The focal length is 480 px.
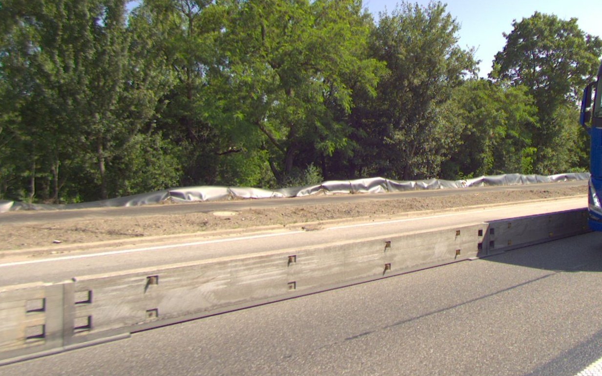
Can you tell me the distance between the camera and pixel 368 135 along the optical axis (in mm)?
22488

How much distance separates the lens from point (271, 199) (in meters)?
14.6

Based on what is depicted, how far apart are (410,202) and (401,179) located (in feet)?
35.9

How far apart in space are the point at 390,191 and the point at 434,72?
6.41 meters

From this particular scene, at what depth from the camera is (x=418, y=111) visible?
2224 cm

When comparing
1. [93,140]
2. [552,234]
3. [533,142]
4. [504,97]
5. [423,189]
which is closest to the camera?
[552,234]

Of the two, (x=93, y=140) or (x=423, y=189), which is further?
(x=423, y=189)

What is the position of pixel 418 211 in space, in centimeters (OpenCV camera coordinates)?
(327, 63, 1323)

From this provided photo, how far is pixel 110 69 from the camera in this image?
14162 mm

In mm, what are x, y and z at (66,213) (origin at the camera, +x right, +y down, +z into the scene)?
(-5065, 504, 11116)

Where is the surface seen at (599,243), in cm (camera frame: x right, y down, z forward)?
(538, 98, 836)

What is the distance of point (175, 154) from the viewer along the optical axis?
56.8ft

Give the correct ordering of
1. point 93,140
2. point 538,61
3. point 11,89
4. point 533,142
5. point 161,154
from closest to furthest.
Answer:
point 11,89 < point 93,140 < point 161,154 < point 538,61 < point 533,142

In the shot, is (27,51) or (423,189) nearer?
(27,51)

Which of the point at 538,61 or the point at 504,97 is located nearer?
the point at 504,97

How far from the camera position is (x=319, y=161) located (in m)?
22.9

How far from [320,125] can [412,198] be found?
8073 millimetres

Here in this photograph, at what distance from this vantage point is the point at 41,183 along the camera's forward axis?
15.9 m

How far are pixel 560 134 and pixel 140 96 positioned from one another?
27.2 m

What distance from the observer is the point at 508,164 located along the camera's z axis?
2840 cm

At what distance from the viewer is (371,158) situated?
74.0 feet

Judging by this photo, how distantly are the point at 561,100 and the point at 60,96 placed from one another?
94.1ft

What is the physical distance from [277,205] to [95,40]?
309 inches
